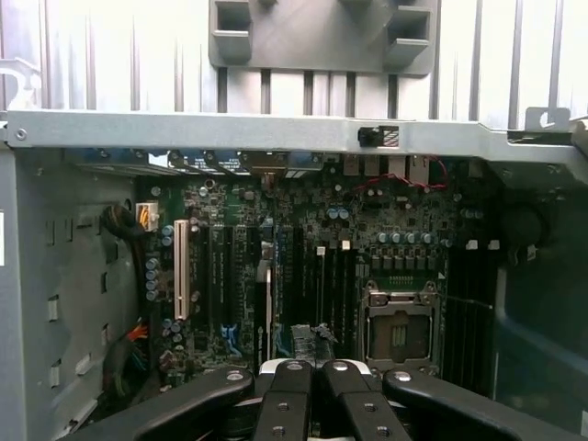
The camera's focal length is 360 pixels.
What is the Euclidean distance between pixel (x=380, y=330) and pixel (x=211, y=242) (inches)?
6.8 inches
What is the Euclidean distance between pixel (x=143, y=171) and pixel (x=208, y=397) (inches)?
8.2 inches
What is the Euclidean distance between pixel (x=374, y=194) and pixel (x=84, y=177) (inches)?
8.9 inches
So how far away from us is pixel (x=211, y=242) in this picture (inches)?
12.6 inches
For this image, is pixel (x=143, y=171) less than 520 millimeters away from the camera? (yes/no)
Yes
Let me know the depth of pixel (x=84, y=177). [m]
0.231 meters
